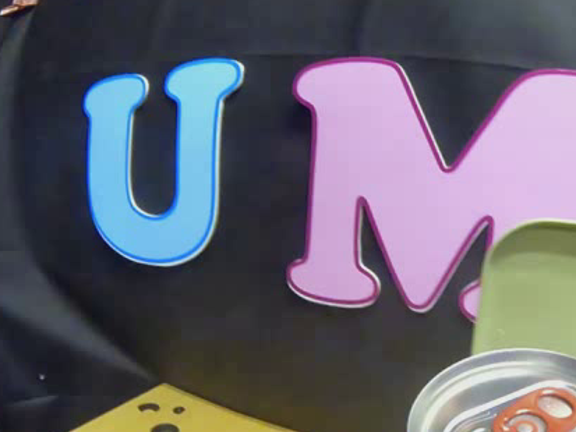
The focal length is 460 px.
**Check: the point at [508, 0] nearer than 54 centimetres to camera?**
Yes.

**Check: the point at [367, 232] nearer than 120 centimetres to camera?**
Yes.

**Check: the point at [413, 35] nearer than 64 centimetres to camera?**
Yes.

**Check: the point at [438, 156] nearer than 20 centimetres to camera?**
No.

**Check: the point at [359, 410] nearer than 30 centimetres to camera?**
No.

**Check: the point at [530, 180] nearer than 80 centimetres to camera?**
Yes.

